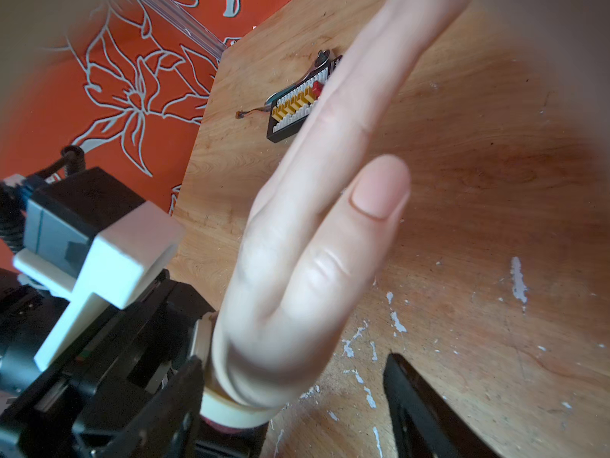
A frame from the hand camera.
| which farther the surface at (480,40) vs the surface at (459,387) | The surface at (480,40). |
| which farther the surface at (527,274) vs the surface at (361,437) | The surface at (361,437). |
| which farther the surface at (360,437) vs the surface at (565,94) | The surface at (360,437). |
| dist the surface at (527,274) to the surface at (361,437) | 17.6 cm. |
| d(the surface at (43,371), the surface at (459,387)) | 24.9 cm. |
